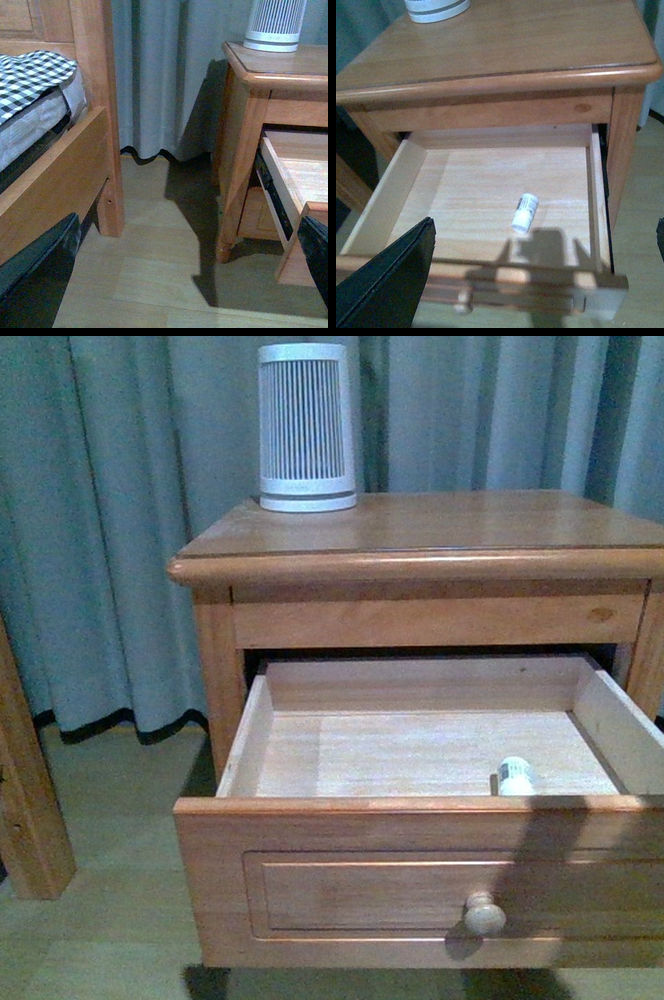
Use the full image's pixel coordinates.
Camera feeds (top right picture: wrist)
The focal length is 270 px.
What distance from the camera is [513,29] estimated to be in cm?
44.0

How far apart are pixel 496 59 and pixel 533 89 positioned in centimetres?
7.5

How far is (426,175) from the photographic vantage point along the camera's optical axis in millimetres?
547

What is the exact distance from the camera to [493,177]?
506 mm

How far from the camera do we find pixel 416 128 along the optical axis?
46.1 centimetres

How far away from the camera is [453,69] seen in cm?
38.3

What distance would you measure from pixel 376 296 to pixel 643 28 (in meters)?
0.43

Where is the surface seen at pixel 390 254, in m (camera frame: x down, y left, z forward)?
(0.026, 0.032, 0.081)

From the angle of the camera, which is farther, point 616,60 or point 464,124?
point 464,124

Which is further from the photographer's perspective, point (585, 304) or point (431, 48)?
point (431, 48)

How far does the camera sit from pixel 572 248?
0.39 meters

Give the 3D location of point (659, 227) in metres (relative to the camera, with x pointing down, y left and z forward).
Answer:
(0.024, -0.060, 0.097)

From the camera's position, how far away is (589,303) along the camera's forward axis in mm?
287

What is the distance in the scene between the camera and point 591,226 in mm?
400

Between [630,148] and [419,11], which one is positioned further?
[419,11]

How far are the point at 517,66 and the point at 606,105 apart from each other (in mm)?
128

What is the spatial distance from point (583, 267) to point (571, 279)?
0.12 metres
